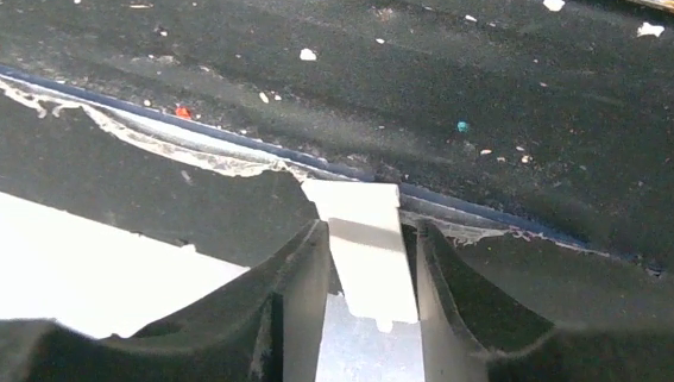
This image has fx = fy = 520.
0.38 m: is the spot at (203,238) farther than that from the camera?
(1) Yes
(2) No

2

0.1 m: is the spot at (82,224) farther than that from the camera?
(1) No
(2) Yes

2

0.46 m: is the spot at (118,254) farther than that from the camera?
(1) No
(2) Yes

1

